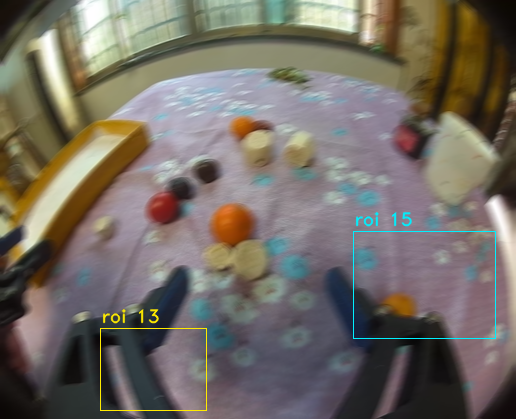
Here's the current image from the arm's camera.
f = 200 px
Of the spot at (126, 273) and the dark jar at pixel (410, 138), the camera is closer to the spot at (126, 273).
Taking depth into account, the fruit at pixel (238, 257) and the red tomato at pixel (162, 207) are 92 millimetres apart.
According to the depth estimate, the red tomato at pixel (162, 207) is 174 millimetres from the camera.
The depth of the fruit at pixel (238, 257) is 141 millimetres.
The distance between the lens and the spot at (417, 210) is 179 millimetres.
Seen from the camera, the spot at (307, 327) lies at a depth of 127 millimetres.
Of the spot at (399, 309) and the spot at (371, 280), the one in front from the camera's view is the spot at (399, 309).
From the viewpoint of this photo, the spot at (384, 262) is 149 millimetres away.
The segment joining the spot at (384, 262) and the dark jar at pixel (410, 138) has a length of 208 millimetres.
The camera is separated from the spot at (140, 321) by 61 millimetres.
